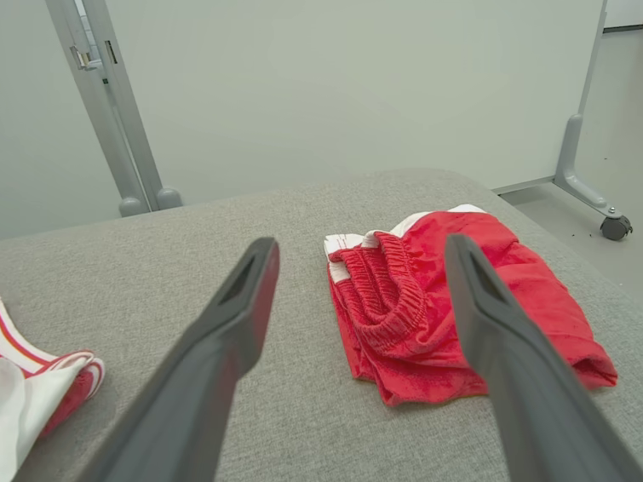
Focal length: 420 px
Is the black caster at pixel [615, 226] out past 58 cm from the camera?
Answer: yes
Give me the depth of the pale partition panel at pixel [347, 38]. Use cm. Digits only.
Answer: 69
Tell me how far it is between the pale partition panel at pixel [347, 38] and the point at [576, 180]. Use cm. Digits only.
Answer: 68
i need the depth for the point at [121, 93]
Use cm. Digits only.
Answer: 65
